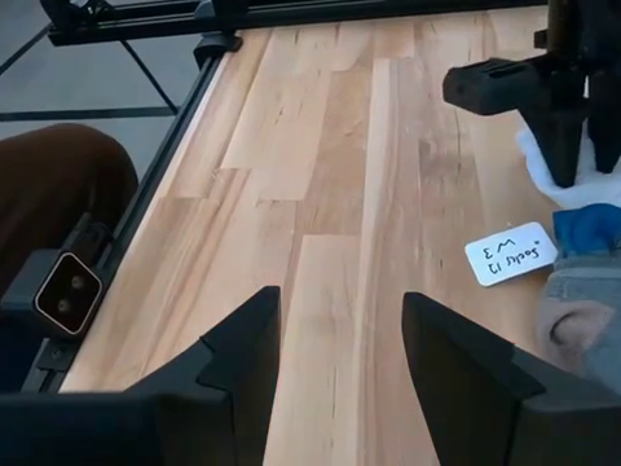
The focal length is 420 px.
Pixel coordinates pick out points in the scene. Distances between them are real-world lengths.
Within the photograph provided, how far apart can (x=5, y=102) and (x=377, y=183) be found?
2.56 meters

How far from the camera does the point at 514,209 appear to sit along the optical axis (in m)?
0.30

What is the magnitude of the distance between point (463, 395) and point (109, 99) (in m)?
2.31

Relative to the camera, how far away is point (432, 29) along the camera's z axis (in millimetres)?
481

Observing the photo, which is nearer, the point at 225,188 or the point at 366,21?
the point at 225,188

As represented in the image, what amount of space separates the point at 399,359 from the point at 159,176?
26.8 centimetres

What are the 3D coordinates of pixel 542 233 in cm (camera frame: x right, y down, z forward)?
(15.1, 0.0, 27.2)

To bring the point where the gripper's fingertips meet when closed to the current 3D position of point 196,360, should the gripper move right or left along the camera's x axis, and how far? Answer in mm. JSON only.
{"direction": "left", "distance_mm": 27}

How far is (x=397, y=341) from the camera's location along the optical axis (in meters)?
0.24

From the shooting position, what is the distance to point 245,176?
0.37 m

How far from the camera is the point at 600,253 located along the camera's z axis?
0.747 ft

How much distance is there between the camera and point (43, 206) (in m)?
0.56

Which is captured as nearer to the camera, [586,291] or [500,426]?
[500,426]

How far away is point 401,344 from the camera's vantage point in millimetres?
243

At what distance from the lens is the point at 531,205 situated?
304 mm

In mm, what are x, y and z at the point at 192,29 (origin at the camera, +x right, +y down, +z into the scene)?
(-159, -274, 560)

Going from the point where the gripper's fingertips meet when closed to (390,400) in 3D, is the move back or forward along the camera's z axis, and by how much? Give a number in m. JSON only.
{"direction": "forward", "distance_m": 0.112}

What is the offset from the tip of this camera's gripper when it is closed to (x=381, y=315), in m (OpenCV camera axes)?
(0.034, 0.032, 0.150)

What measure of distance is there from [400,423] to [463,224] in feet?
0.49

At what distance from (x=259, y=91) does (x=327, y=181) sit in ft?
0.54

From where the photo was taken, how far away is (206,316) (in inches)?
10.98

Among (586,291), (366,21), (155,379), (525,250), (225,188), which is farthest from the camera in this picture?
(366,21)

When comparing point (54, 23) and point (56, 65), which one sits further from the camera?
point (56, 65)

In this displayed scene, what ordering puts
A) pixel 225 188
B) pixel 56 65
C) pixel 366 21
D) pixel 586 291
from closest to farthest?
pixel 586 291
pixel 225 188
pixel 366 21
pixel 56 65

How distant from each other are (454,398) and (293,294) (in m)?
0.20

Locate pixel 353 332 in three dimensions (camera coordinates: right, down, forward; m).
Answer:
(0.026, 0.060, 0.253)

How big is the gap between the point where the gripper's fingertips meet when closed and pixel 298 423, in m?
0.14
